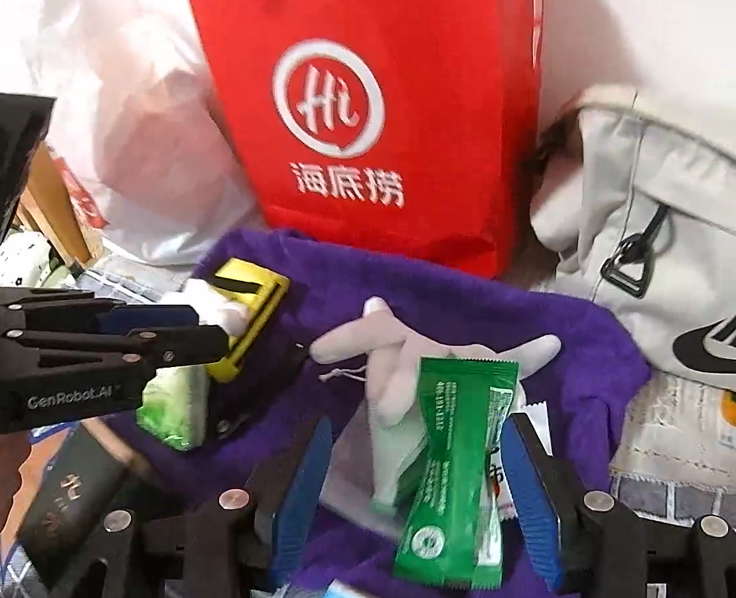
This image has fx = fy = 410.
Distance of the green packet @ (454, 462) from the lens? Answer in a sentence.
It's about 19.5 cm away.
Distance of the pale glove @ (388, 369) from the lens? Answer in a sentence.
It's about 24.0 cm away.
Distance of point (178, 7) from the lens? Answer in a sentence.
It's about 34.4 cm away.
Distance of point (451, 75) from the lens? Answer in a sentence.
It's about 19.6 cm away.
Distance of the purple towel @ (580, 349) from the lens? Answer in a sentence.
It's about 23.4 cm away.
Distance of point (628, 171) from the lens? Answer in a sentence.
It's about 19.5 cm away.
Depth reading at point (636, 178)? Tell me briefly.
Roughly 19.3 cm.
